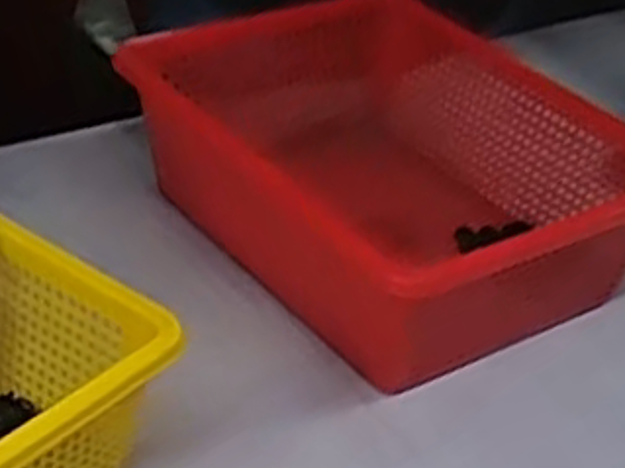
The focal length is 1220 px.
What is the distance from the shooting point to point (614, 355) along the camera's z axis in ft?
2.366

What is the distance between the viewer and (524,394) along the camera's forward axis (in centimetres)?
69.5

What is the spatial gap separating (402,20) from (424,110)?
0.213ft

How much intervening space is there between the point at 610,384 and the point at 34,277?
1.087 feet

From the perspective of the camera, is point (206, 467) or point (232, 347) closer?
point (206, 467)

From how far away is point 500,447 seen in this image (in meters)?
0.661

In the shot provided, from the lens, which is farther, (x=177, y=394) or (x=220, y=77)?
(x=220, y=77)

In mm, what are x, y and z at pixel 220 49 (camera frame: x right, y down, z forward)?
(-61, -123, 827)

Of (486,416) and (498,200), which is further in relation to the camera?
(498,200)

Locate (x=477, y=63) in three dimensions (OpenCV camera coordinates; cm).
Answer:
(11.3, -11.6, 84.5)

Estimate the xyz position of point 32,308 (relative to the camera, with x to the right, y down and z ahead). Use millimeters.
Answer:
(-138, 37, 603)

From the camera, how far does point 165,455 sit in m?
0.622

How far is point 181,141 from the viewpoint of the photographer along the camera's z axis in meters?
0.749

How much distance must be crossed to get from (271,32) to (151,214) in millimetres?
159

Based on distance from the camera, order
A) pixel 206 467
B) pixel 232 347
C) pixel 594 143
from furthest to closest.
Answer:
pixel 594 143, pixel 232 347, pixel 206 467

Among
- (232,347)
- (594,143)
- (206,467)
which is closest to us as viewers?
(206,467)

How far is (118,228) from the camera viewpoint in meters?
0.779

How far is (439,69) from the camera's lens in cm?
85.6

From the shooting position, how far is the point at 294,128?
85.3cm

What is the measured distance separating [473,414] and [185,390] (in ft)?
0.524

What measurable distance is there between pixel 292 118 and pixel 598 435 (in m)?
0.314

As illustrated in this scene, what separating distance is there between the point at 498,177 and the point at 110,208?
0.260 metres

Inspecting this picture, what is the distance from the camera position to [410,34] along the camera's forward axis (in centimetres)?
86.2
